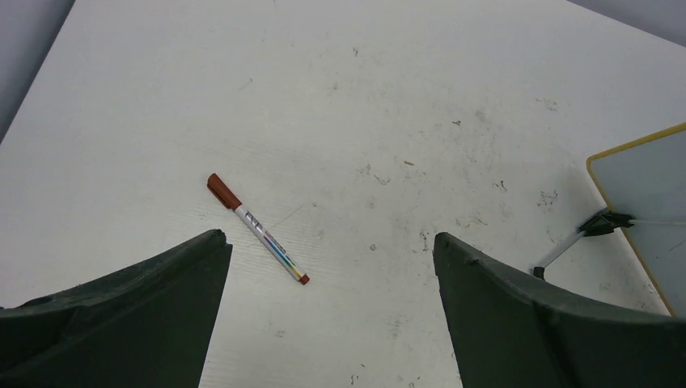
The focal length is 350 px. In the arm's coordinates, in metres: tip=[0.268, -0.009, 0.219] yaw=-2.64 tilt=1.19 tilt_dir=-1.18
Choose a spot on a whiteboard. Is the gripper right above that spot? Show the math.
Whiteboard: at (637, 170)
Where the gripper would land: (283, 275)
Error right in the picture ≈ 0.361 m
Error up in the picture ≈ 0.111 m
Picture right, in the arm's axes = (cos(yaw), sin(yaw)) = (cos(-2.64), sin(-2.64)) = (-0.877, -0.481)
Picture up, in the arm's axes = (-sin(yaw), cos(yaw)) = (0.481, -0.877)
Move = error right × picture right + error up × picture up = 0.361 × (-0.877, -0.481) + 0.111 × (0.481, -0.877) = (-0.263, -0.271) m
New position = tip + move = (0.268, -0.009) + (-0.263, -0.271) = (0.005, -0.280) m
Length of the move = √((-0.263)² + (-0.271)²) = 0.378 m
Lined up (within 0.02 m)? 0.378 ≥ 0.02, so no
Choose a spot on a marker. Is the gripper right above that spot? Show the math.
Marker: at (218, 187)
Where the gripper would land: (283, 275)
Error right in the picture ≈ -0.069 m
Error up in the picture ≈ 0.081 m
Picture right, in the arm's axes = (cos(yaw), sin(yaw)) = (cos(-2.64), sin(-2.64)) = (-0.877, -0.481)
Picture up, in the arm's axes = (-sin(yaw), cos(yaw)) = (0.481, -0.877)
Move = error right × picture right + error up × picture up = -0.069 × (-0.877, -0.481) + 0.081 × (0.481, -0.877) = (0.099, -0.038) m
New position = tip + move = (0.268, -0.009) + (0.099, -0.038) = (0.367, -0.047) m
Length of the move = √(0.099² + (-0.038)²) = 0.106 m
Lined up (within 0.02 m)? 0.106 ≥ 0.02, so no
